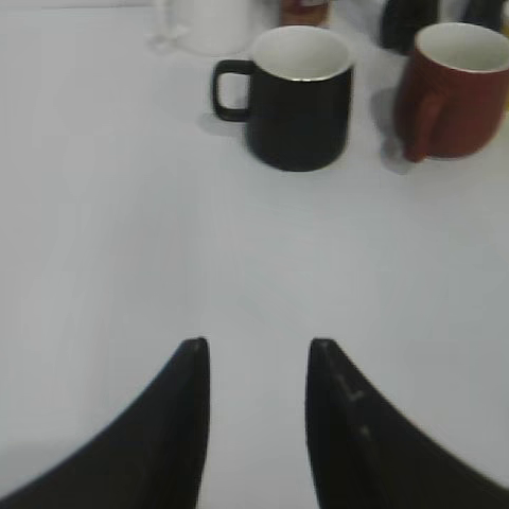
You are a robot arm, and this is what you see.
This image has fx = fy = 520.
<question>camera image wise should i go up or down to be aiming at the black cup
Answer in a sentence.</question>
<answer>The gripper, to aim squarely at the black cup, must move in the image up.</answer>
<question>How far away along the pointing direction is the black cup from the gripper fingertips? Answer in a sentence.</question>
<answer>Depth-wise, along the approach, the black cup lies in front of the fingers by 297 mm.</answer>
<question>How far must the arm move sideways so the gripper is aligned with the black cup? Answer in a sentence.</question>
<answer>To line the gripper up with the black cup, it needs to move 34 mm right.</answer>
